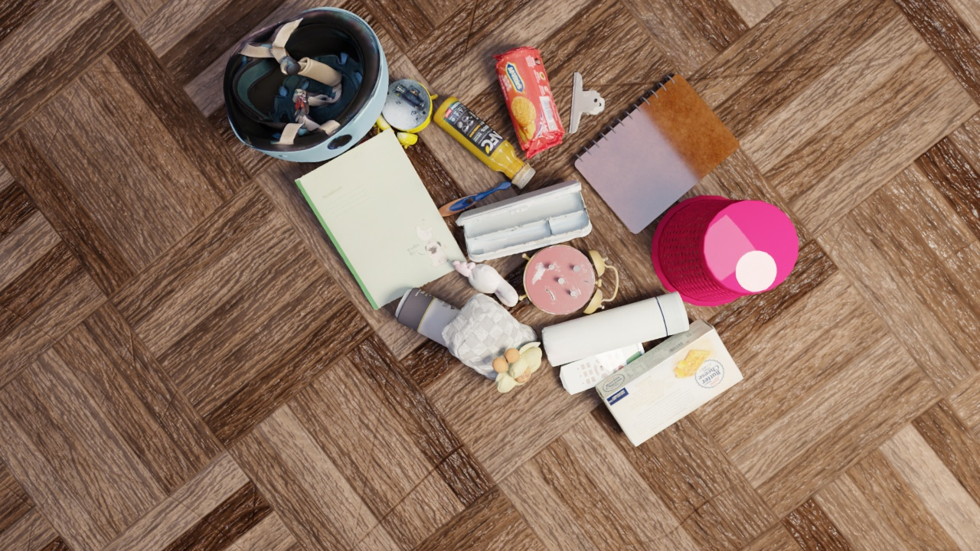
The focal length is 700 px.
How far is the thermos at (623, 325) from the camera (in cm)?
113.3
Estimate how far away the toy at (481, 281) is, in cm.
114.9
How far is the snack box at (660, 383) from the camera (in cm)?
113.0
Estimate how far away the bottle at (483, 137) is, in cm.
115.4
